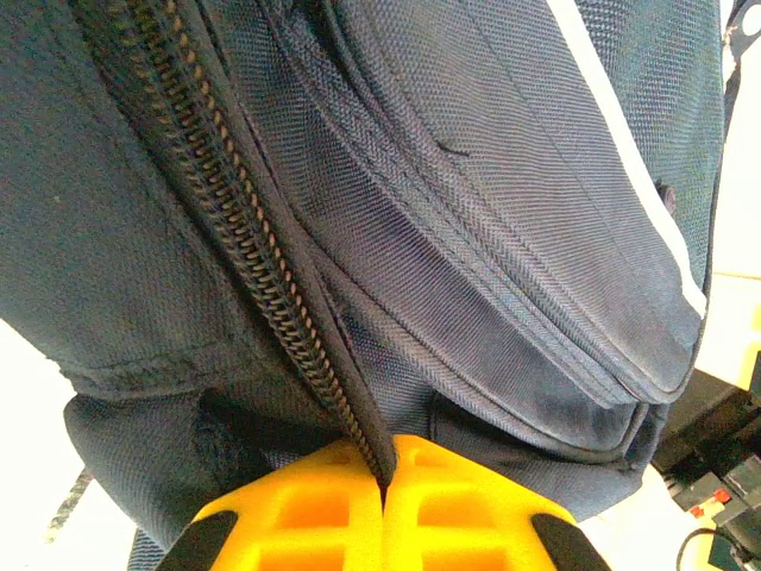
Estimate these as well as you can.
* **the bag at pixel (482, 217) from gripper fingertips:** 5 centimetres
